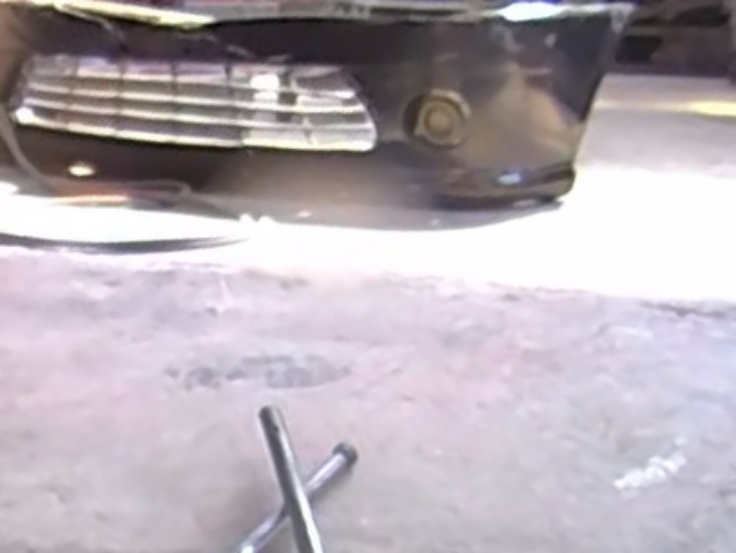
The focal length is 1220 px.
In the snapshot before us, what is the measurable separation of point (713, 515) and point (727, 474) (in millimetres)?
65

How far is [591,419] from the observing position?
56.71 inches

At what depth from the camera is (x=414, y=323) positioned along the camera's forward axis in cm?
167.3

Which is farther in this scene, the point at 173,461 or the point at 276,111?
the point at 276,111

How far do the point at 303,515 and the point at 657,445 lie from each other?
0.424m

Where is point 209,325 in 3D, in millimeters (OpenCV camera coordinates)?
(-215, 66, 1650)

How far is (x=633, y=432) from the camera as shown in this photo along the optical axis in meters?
1.408

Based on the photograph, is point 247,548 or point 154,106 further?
point 154,106

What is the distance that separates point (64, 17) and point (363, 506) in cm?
158.6

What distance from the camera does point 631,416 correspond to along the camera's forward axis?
145.6 cm

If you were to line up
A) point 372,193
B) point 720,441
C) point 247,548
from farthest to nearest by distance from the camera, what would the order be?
point 372,193
point 720,441
point 247,548

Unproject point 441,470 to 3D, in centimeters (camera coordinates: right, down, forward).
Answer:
(8.3, 21.9, 137.2)

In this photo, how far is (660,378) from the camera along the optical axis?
5.059ft

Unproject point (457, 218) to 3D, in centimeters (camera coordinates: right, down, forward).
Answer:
(16.9, -10.9, 232.3)

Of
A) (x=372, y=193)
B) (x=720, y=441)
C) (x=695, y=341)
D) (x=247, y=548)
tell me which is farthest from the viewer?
(x=372, y=193)

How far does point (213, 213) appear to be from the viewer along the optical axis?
2380 mm

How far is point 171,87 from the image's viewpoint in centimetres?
247.1

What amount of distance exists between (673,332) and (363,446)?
1.543 feet

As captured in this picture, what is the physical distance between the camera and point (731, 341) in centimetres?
161.3

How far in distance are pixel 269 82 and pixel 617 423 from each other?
3.891 feet

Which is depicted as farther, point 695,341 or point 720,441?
point 695,341

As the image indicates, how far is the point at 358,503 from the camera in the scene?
131.8 cm

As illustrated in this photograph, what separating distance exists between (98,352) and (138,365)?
6.7 centimetres
